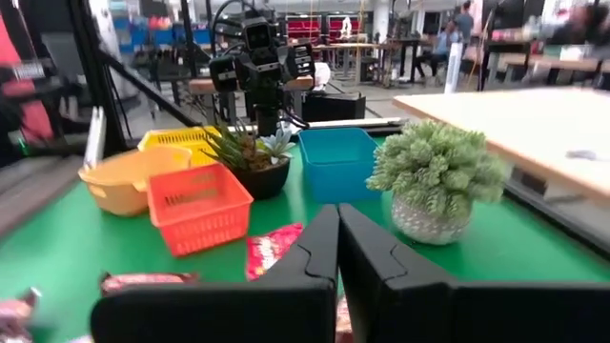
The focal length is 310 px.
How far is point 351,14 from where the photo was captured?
316.8cm

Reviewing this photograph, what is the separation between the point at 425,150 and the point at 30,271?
47.0 cm

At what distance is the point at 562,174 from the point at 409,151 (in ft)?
1.001

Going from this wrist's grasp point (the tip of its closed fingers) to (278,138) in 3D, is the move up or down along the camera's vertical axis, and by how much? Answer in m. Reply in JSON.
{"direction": "up", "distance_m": 0.066}

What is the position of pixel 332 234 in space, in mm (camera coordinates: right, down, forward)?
(7, 16, 79)

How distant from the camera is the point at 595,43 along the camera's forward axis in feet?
3.805

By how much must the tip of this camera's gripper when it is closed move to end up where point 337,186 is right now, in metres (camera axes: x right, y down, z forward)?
(0.040, 0.005, 0.358)

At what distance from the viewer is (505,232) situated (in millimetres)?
395

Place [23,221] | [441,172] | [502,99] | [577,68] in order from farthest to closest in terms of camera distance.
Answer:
[577,68] → [502,99] → [23,221] → [441,172]

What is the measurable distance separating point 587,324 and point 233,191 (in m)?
0.420

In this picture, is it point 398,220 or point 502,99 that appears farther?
point 502,99

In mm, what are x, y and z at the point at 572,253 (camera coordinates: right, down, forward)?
(310, 97, 354)

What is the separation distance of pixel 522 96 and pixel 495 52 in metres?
0.533

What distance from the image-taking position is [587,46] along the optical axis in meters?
1.124

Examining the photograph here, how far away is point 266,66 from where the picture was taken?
0.546 metres

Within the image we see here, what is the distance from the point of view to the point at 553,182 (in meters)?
0.485

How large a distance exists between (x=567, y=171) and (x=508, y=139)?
16.8cm

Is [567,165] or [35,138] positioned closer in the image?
[567,165]

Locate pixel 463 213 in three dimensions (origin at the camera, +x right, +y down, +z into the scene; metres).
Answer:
(0.171, 0.047, 0.330)

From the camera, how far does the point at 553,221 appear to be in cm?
40.9

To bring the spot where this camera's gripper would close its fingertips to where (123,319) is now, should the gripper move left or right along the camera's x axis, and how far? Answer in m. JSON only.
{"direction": "left", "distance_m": 0.031}

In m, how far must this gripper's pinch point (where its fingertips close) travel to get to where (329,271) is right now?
0.048

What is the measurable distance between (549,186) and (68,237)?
0.707 metres

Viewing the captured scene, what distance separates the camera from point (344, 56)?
3324mm

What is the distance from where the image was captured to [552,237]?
15.09 inches

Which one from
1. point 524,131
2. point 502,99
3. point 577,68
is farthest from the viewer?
point 577,68

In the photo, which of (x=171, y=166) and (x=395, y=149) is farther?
(x=171, y=166)
